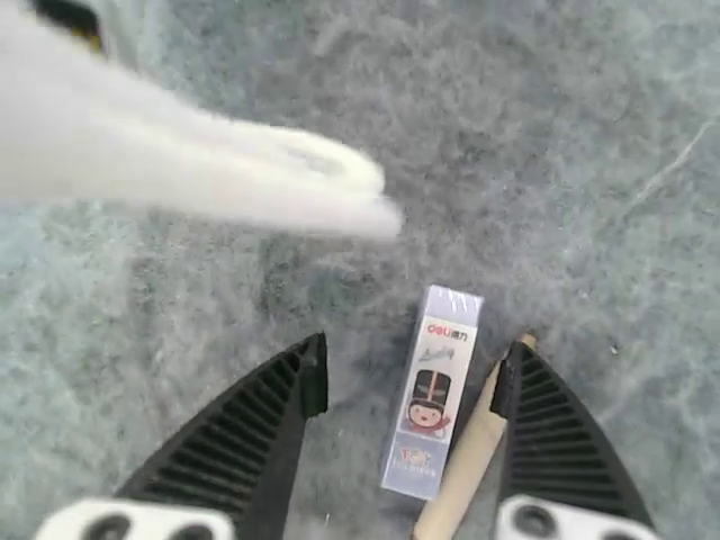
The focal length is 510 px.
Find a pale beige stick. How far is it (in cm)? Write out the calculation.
Pixel: (441, 516)
Edge pixels: (454, 450), (488, 466)
Span in pixels = √((488 - 454)² + (466 - 450)²) = 38 px
Actual span ≈ 1.1 cm
Depth = focal length · actual span / span in pixels = 510 · 1.1 / 38 = 14.8 cm
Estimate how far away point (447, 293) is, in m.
0.148
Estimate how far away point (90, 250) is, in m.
0.171
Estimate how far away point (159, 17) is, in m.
0.178
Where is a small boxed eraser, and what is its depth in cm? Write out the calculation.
Pixel: (446, 331)
Edge pixels: (406, 494), (456, 292)
Span in pixels = √((456 - 406)² + (494 - 292)²) = 208 px
Actual span ≈ 6.0 cm
Depth = focal length · actual span / span in pixels = 510 · 6.0 / 208 = 14.7 cm
